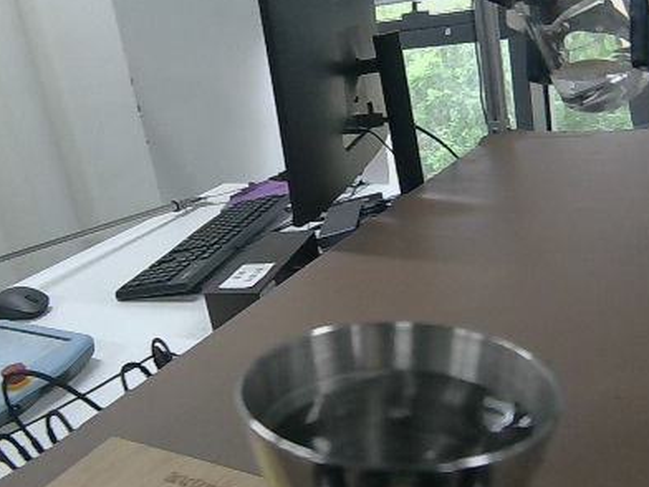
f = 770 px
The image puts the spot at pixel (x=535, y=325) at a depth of seven hundred millimetres.
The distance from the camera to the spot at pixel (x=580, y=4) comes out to three hundred forty-nine millimetres.
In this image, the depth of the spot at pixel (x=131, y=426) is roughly six hundred fifty-two millimetres.
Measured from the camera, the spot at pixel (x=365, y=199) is one thousand three hundred sixty-three millimetres away.
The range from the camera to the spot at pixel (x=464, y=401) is one hundred twenty-two millimetres.
